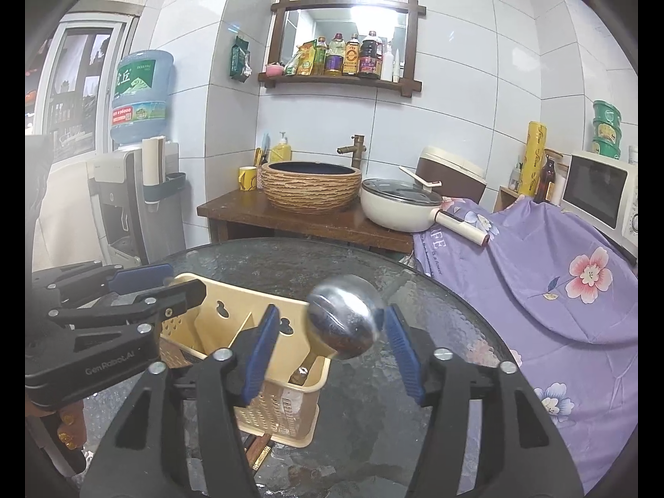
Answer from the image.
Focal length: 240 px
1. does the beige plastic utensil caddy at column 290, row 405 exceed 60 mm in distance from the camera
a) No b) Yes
b)
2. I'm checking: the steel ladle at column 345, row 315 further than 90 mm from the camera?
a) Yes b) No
a)
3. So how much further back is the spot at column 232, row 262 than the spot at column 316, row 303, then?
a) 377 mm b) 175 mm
a)
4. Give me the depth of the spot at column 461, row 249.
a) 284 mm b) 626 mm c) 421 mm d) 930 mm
b)
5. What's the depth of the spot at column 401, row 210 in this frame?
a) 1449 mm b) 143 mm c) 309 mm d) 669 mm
d)
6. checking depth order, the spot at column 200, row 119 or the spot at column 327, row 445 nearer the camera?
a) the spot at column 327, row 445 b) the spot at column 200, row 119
a)
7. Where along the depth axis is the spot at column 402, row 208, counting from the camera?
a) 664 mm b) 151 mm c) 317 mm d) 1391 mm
a)
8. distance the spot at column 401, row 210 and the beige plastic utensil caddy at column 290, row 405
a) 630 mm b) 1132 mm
a)
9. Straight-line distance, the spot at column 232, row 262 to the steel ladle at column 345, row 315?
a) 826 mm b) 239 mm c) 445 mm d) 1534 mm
c)
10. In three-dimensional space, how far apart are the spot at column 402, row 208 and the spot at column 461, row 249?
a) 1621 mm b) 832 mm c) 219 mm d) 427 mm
c)
